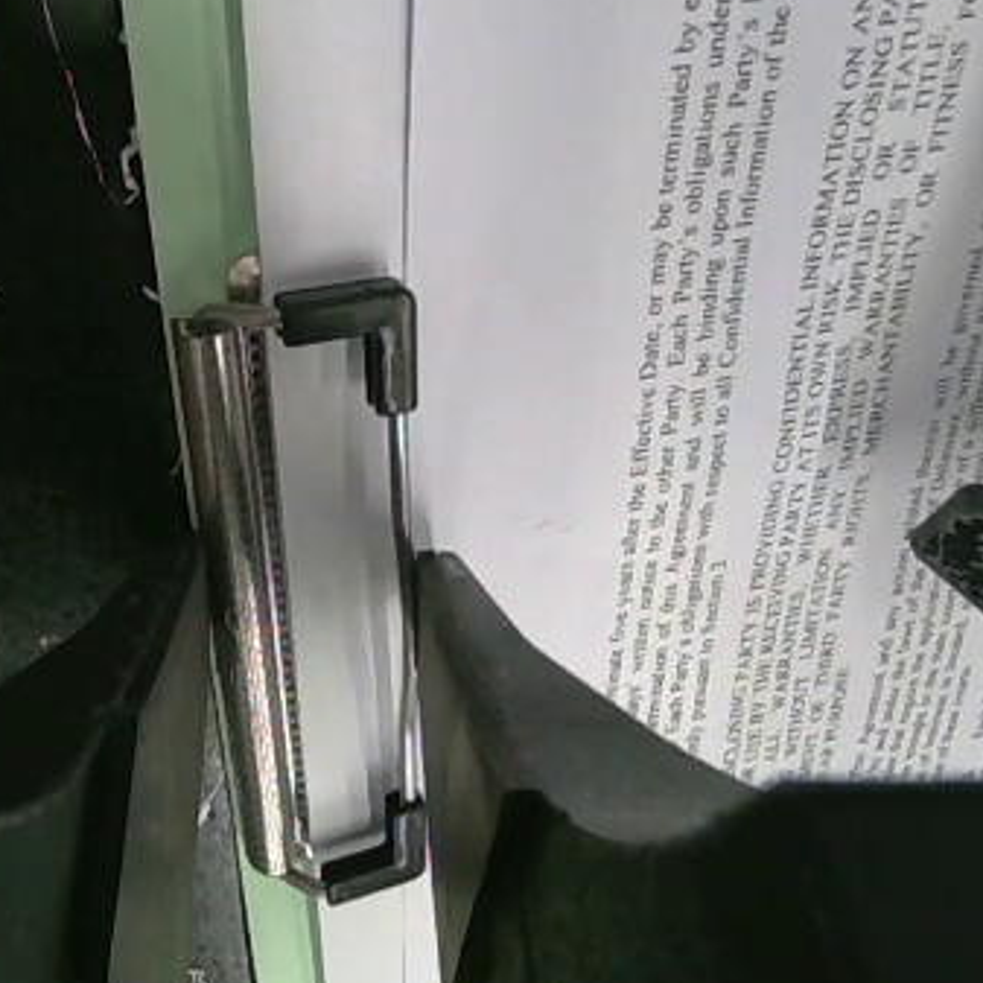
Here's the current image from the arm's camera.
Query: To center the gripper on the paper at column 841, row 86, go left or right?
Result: right
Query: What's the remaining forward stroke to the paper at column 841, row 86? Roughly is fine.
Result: 2 in
